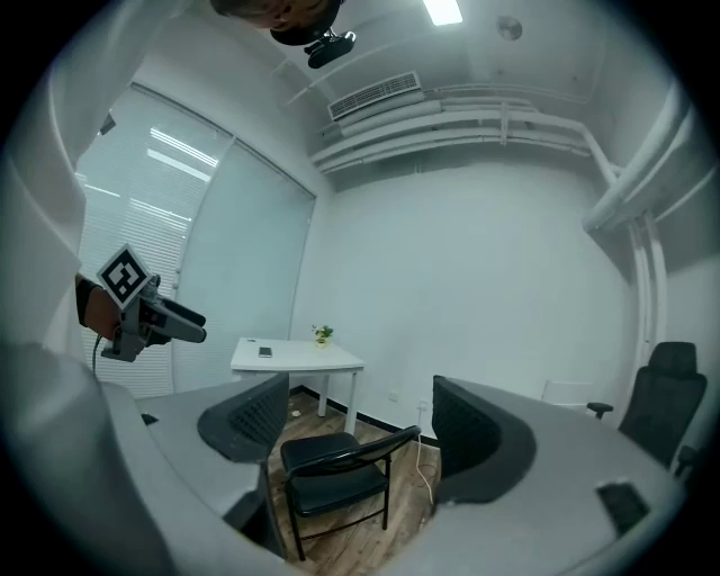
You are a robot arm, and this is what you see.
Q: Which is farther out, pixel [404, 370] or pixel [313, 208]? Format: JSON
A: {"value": "pixel [313, 208]"}
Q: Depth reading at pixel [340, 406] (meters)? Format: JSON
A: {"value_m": 1.61}
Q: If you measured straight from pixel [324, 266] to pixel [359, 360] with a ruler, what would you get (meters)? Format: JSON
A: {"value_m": 1.24}
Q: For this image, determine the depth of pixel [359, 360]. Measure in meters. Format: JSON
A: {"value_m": 1.15}
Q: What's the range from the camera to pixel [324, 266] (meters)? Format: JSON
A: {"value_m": 2.01}
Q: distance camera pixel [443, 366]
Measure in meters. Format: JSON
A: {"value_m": 1.23}
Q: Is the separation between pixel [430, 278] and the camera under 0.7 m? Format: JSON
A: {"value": false}
